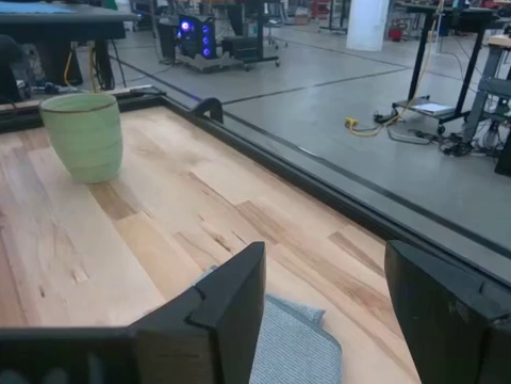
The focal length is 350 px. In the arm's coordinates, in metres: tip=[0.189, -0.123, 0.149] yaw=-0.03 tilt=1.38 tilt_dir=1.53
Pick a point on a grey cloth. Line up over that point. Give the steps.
Grey cloth: pixel (297, 357)
Spot straight below the gripper: below the picture
Offset right in the picture ≈ 0.007 m
Offset up in the picture ≈ 0.068 m
Picture right, in the arm's axes = (cos(yaw), sin(yaw)) = (cos(-0.03), sin(-0.03)) = (1.000, -0.030)
Picture up, in the arm's axes = (-sin(yaw), cos(yaw)) = (0.030, 1.000)
Move = offset right × picture right + offset up × picture up = 0.007 × (1.000, -0.030) + 0.068 × (0.030, 1.000) = (0.009, 0.068) m
Goal = tip + move = (0.189, -0.123) + (0.009, 0.068) = (0.198, -0.055) m
Length of the move = √(0.009² + 0.068²) = 0.069 m
Lined up before moving (within 0.02 m)? 0.069 ≥ 0.02, so no
